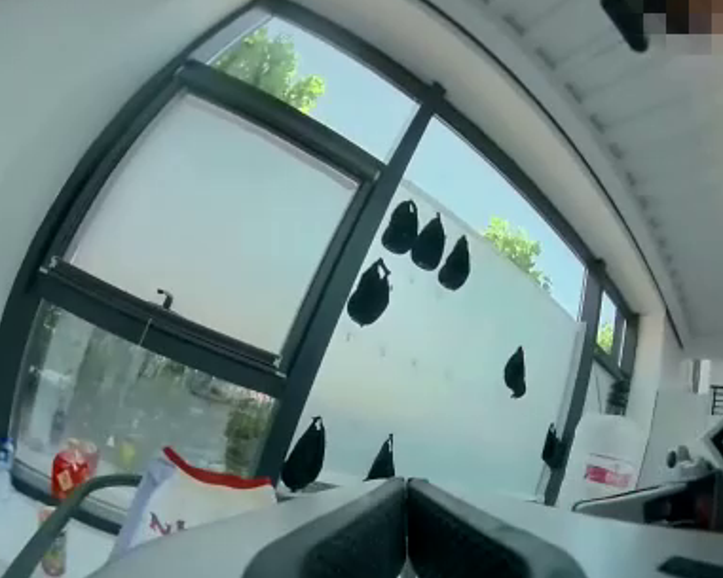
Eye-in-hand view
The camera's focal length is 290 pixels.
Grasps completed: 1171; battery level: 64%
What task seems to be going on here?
No clear task can be made out, as the gripper's jaws are together and no object is plainly being handled.
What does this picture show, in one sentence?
It shows a gripper's view of a room with big dark-framed windows and black pouch-like items hanging in front of the glass.
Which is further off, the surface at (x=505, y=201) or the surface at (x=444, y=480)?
surface at (x=505, y=201)
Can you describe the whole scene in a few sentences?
A tilted, wide-angle view shows a bright room with large dark-framed windows, with trees and blue sky visible outside. Several black teardrop-shaped items hang against a frosted pane, and a white bag with red trim, a red item and a large translucent bottle are near the bottom. Dark gripper jaws stick up at the bottom edge.
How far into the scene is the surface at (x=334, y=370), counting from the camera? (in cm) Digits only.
98.4
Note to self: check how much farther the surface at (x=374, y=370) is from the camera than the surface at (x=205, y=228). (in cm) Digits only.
15.3
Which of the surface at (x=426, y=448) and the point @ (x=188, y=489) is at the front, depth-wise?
point @ (x=188, y=489)
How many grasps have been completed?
1171 grasps
